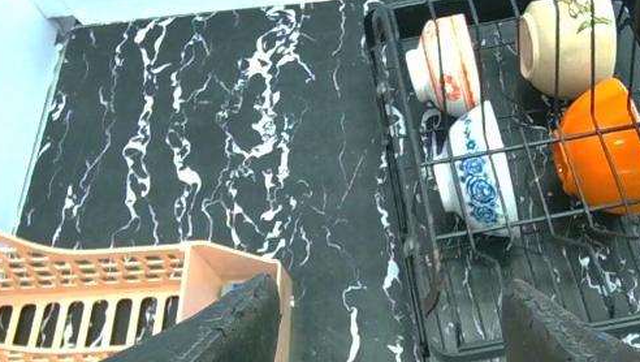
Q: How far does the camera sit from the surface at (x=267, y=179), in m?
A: Roughly 0.587 metres
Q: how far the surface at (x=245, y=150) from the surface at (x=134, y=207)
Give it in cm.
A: Roughly 12.5 centimetres
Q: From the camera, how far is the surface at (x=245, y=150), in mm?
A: Roughly 611 millimetres
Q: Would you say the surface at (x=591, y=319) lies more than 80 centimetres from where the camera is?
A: No
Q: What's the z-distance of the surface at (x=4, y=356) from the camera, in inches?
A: Roughly 17.8 inches
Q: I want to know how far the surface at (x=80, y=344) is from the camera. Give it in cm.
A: Roughly 53.2 centimetres
